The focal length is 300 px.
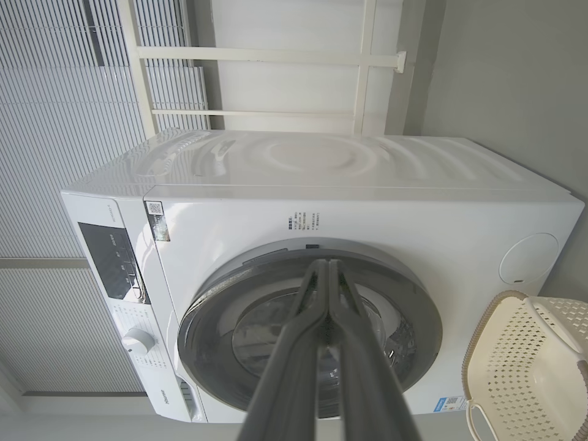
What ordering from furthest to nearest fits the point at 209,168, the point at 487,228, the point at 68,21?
the point at 68,21
the point at 209,168
the point at 487,228

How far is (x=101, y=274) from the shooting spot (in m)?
0.54

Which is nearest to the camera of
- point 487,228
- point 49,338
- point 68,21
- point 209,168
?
point 487,228

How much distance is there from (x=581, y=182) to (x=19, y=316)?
260.7 centimetres

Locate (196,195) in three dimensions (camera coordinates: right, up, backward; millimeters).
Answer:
(-144, 37, -463)

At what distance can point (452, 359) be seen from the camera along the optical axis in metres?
0.57

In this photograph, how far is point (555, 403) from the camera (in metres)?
0.48

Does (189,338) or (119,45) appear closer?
(189,338)

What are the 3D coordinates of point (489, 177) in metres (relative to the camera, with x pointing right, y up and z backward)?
(0.359, 0.081, -0.530)

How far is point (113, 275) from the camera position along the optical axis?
0.53 meters

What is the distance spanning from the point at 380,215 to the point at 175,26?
1.17m

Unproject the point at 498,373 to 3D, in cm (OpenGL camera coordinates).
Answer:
(41.0, -30.9, -54.4)

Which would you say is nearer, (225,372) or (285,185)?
(285,185)

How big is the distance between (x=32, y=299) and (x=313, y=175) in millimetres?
2046

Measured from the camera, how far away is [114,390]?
209.5 centimetres

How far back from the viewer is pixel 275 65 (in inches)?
48.64

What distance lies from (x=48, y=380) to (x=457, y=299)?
2.71 metres

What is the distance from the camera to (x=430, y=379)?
0.60 metres

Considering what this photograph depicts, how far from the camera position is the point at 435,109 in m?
1.03

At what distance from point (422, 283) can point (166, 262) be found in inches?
16.84

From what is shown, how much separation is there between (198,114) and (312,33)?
21.54 inches

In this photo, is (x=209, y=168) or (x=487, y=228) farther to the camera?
(x=209, y=168)

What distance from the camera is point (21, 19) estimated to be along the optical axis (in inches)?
47.88
